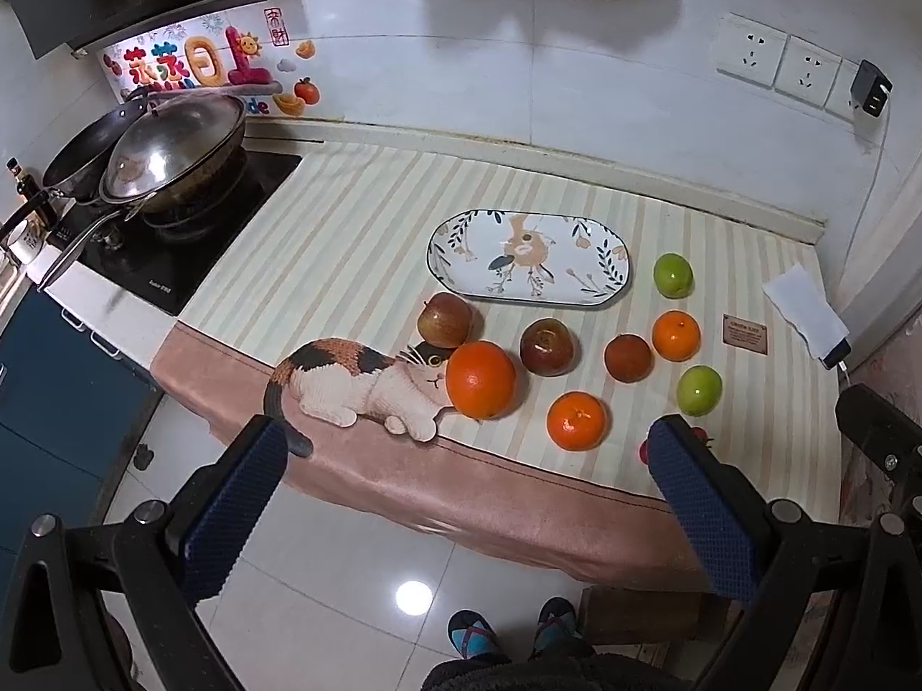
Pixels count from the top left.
If the left arm grips the patterned oval plate at x=483, y=253 across its width and the right arm grips the large orange at x=480, y=370 the same way, which arm's gripper is open narrower, right arm or left arm?
right arm
Photographed from the same distance, which would take up fewer pixels in the image, the smaller dark orange at x=575, y=422 or the patterned oval plate at x=483, y=253?
the smaller dark orange
